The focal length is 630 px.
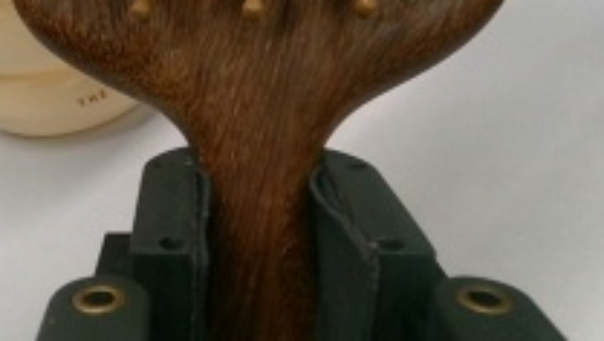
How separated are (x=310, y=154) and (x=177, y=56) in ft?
0.07

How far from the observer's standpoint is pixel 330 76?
0.09m

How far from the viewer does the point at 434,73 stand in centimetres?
27.4

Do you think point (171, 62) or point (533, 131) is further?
point (533, 131)

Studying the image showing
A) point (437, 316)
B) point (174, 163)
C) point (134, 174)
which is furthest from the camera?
point (134, 174)

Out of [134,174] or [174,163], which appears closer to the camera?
[174,163]

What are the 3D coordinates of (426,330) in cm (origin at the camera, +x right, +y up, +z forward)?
(1.3, -1.7, 7.0)

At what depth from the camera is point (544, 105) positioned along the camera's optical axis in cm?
25.7

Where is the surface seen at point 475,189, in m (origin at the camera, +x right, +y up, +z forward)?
(0.058, -0.006, 0.228)

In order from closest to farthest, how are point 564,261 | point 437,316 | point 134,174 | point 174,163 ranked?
point 437,316 → point 174,163 → point 564,261 → point 134,174

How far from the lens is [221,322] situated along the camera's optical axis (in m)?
0.08

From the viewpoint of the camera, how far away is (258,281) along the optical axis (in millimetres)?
84

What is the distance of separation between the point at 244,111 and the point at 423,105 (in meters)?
0.18

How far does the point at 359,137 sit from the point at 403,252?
0.18 m

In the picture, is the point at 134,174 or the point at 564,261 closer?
the point at 564,261

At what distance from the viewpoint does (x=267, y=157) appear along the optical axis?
85mm

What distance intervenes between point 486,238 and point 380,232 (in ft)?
0.48

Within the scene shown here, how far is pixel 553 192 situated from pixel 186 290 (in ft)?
0.60

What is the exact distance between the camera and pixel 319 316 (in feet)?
0.28

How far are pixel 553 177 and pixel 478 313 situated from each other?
0.581 ft

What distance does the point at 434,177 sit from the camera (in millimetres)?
233

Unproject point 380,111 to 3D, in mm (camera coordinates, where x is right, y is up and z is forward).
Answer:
(30, 24, 259)

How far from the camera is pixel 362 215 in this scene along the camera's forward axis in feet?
0.26
